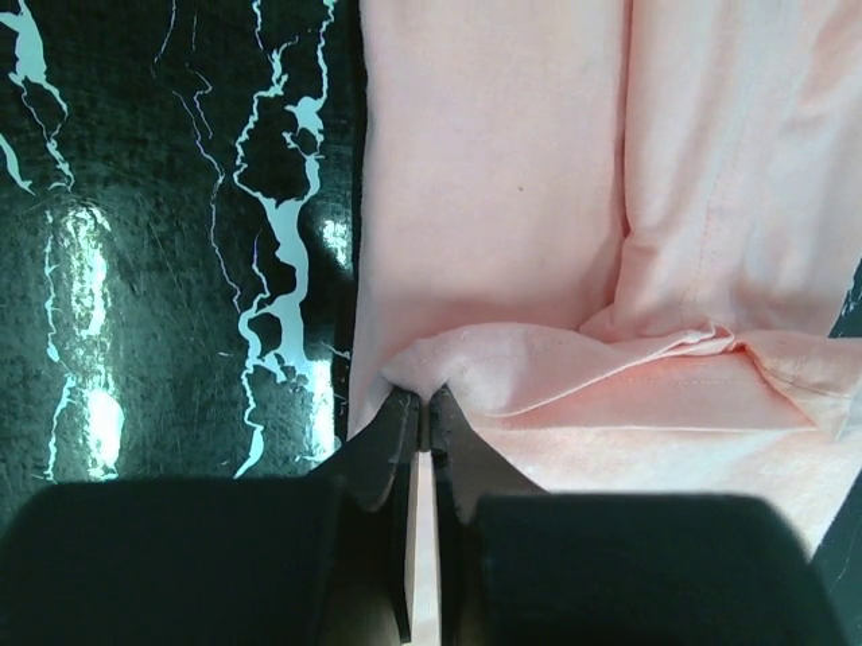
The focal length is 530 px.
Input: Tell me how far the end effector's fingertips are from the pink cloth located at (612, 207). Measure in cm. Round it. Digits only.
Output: 9
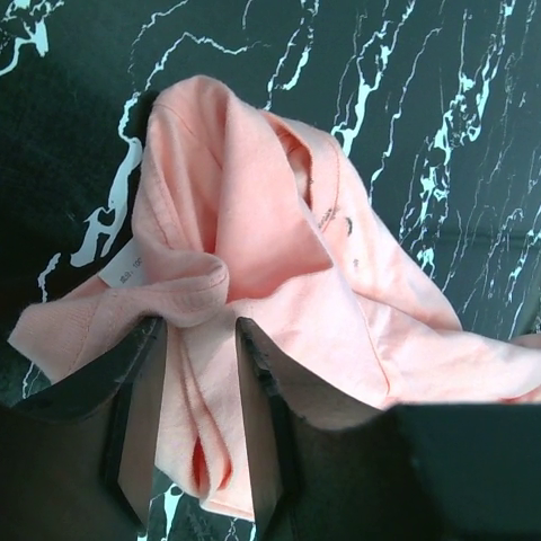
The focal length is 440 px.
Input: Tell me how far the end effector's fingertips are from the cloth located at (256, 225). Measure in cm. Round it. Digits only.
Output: 4
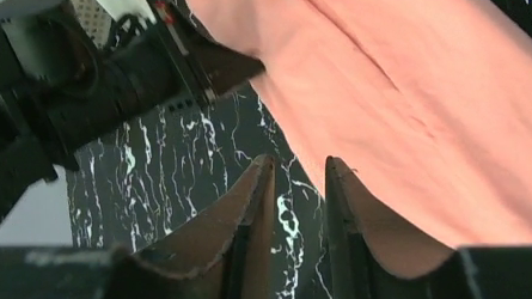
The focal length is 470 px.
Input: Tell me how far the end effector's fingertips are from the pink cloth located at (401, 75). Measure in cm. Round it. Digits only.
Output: 24
